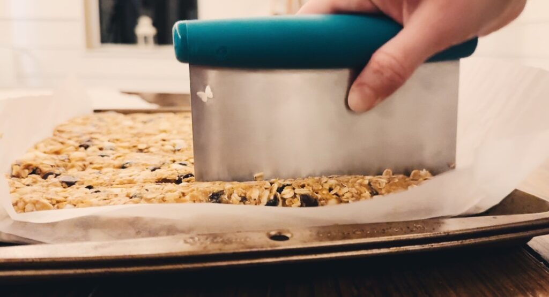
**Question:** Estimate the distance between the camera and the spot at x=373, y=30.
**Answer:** 30.9 cm

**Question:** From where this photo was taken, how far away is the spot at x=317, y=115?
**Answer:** 33.3 cm

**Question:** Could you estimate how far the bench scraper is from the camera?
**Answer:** 33.0 cm

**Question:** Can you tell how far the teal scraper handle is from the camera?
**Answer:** 30.4 cm

